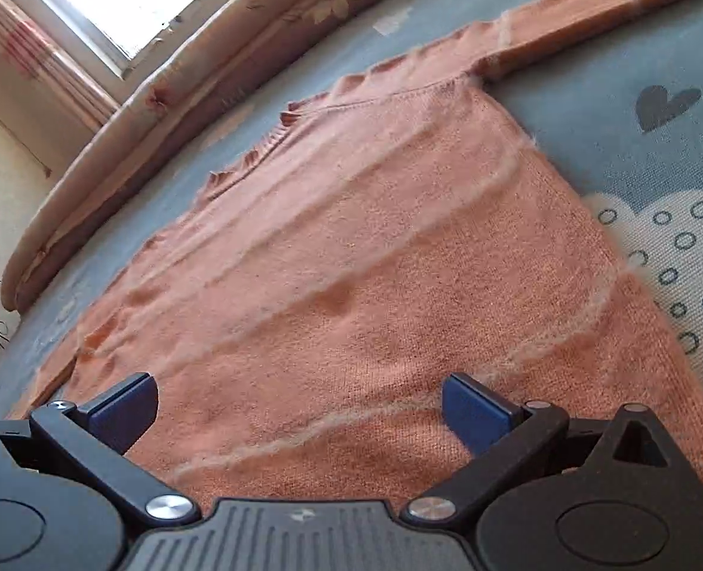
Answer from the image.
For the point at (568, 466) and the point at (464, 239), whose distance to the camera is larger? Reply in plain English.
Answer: Of the point at (568, 466) and the point at (464, 239), the more distant from the viewpoint is the point at (464, 239).
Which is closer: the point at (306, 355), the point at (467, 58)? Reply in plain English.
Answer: Of the point at (306, 355) and the point at (467, 58), the lower depth value goes to the point at (306, 355).
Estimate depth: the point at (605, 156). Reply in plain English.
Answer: Looking through the camera, the point at (605, 156) is about 18 cm away.
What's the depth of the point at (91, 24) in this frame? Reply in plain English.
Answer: The z-distance from the camera to the point at (91, 24) is 212 cm.
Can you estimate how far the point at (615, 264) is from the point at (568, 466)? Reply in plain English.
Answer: The direct distance between the point at (568, 466) and the point at (615, 264) works out to 8 cm.
